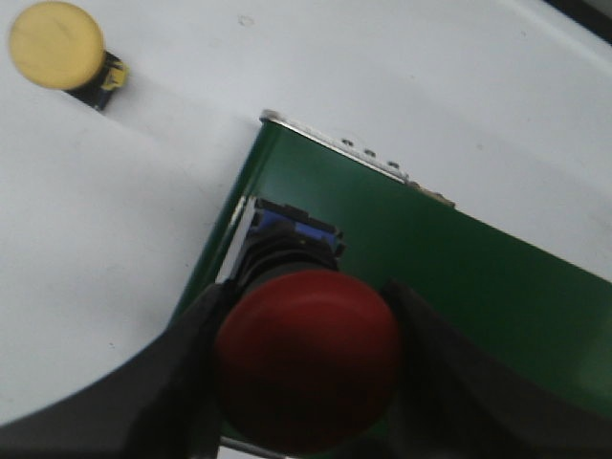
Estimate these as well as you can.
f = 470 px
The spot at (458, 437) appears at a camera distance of 0.063 m.
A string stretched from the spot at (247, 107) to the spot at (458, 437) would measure 0.257 m.
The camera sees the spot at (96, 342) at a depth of 0.280 m.
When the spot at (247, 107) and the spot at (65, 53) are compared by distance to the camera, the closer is the spot at (65, 53).
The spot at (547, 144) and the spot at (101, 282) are 0.318 m apart.
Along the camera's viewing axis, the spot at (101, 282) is 0.279 m out.
